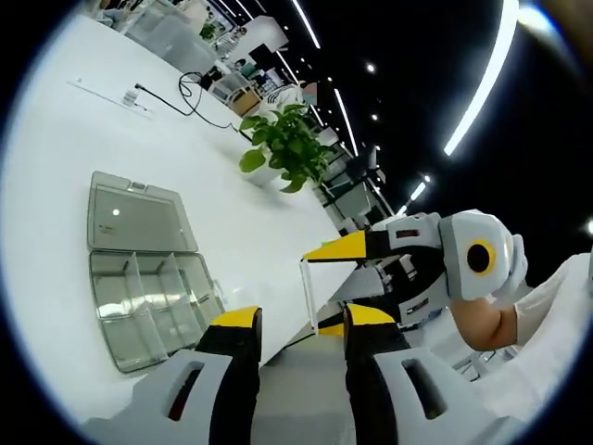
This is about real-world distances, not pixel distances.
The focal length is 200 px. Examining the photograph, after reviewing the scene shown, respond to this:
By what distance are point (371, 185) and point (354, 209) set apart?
89.4 cm

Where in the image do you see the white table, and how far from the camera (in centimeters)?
(251,233), 49.2 centimeters

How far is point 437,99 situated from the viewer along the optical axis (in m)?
2.11

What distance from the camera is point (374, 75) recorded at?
9.775 feet

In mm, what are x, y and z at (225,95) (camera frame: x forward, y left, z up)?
(2324, 1127, 1903)

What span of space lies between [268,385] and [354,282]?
1.12m

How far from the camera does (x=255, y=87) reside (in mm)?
4005

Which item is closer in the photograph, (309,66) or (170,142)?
(170,142)

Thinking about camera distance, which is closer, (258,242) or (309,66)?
(258,242)

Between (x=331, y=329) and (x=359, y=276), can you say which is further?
(x=359, y=276)

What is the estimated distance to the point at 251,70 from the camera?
2.78m

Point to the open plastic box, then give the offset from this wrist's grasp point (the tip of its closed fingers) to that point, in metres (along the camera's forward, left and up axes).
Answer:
[140,218], offset (0.081, 0.218, 0.063)

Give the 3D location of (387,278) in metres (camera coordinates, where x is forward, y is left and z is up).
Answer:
(2.890, -1.425, -0.927)

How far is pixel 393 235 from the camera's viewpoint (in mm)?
144

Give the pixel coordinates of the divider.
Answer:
[310,297]

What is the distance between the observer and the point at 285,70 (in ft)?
14.26

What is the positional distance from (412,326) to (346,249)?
2.80m

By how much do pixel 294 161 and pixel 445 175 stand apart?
12.842ft

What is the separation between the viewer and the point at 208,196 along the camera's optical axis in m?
0.41

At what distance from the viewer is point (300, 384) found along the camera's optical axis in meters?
0.22
